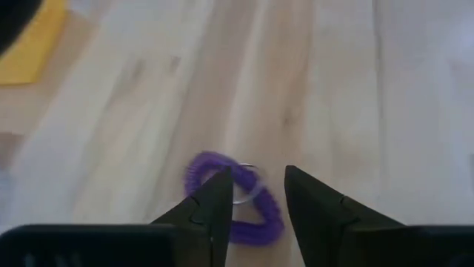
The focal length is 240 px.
<question>How far apart are the fingertips and the purple spring keychain? (in inches)</question>
<answer>1.2</answer>
